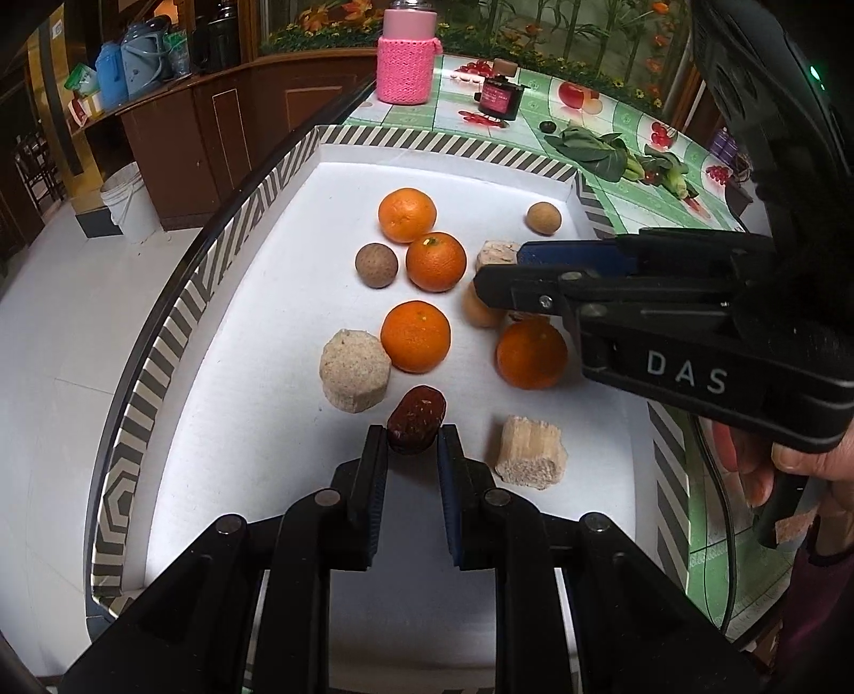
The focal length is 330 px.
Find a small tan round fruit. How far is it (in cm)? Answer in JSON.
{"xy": [374, 259], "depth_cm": 15.9}
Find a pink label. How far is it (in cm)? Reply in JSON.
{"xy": [496, 100], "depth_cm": 34.3}
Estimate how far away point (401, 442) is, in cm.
11.8
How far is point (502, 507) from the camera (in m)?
0.074
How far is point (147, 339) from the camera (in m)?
0.139
